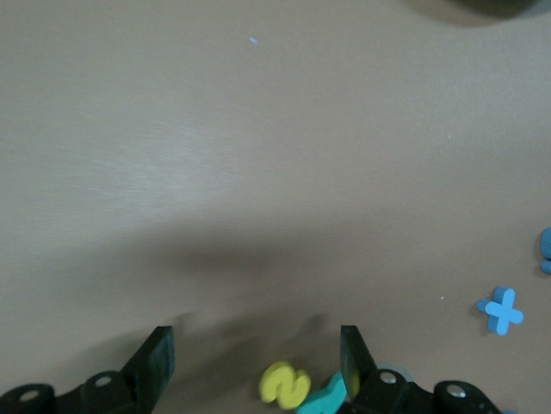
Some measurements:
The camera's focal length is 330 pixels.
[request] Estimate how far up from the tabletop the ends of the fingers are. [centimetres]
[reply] 2.1 centimetres
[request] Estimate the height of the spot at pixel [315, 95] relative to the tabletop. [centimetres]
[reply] 0.0 centimetres
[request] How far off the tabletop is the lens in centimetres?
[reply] 18.3 centimetres
